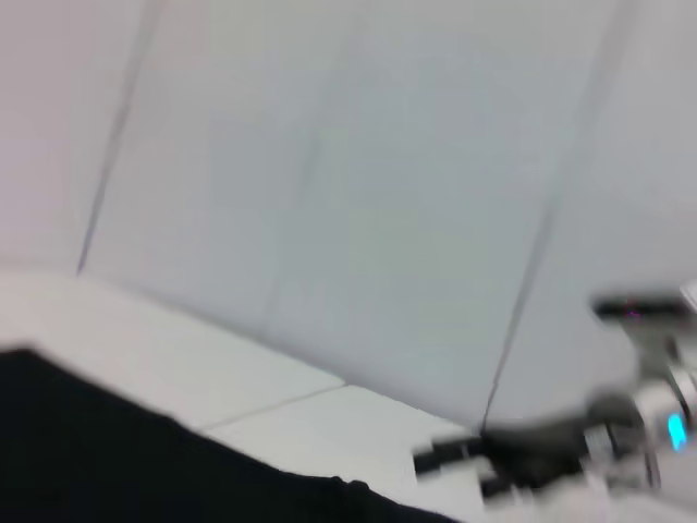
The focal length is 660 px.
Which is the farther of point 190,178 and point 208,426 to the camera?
point 190,178

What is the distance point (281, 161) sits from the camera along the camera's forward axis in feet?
3.27

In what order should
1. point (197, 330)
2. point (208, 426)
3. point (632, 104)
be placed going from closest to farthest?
point (208, 426) < point (632, 104) < point (197, 330)

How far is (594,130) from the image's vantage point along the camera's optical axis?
83.4 cm

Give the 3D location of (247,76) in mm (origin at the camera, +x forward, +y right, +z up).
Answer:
(1016, -142, 287)

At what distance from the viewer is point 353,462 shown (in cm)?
65.6

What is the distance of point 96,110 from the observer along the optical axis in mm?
1069

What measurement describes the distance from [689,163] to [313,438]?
545 mm

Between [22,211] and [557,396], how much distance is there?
82.3cm

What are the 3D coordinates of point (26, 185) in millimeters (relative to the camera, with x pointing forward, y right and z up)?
(1021, -479, 121)

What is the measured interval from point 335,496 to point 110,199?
74.4cm

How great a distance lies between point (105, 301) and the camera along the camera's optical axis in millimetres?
1038

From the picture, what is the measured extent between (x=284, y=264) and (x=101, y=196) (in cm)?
35.4

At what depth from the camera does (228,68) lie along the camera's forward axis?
1028 mm

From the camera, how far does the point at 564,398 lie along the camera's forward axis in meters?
0.85

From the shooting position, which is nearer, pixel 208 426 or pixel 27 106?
pixel 208 426

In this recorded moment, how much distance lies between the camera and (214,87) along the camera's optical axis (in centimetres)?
103.7

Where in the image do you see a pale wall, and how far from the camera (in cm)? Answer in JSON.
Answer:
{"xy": [359, 185], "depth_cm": 95.0}
